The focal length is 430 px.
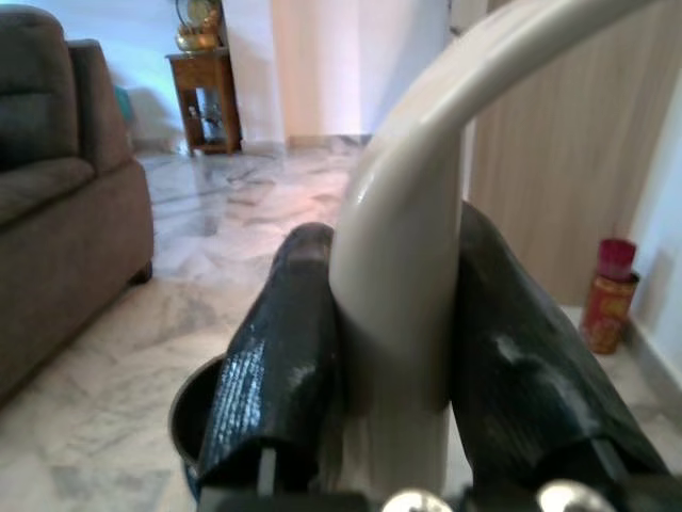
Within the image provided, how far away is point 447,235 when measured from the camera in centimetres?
6.2

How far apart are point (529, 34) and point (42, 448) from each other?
1.241 m

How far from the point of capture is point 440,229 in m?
0.061

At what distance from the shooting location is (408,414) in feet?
0.247

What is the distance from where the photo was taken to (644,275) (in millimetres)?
1114

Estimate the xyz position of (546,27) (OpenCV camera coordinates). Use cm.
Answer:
(3.2, -3.5, 6.7)

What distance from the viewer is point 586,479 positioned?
0.064 m

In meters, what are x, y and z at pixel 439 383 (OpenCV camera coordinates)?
(0.017, 0.023, 0.073)

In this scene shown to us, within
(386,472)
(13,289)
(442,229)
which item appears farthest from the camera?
(13,289)

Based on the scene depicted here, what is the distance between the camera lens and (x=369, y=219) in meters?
0.060

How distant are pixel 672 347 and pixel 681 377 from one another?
2.66 inches

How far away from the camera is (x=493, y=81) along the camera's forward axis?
0.069 m

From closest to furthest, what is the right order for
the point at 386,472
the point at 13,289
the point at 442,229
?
the point at 442,229 < the point at 386,472 < the point at 13,289

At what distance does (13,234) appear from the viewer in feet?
3.011

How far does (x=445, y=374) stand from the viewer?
0.073m

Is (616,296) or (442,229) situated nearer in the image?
(442,229)

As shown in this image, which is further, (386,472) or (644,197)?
(644,197)

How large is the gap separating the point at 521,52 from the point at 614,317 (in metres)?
1.267

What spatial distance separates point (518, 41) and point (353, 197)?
0.122ft

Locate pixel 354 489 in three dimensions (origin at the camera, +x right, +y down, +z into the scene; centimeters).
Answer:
(0.3, 4.9, 8.8)

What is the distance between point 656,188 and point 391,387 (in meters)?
1.290

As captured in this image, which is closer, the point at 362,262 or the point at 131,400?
the point at 362,262

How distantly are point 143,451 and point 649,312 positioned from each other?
1.260 m
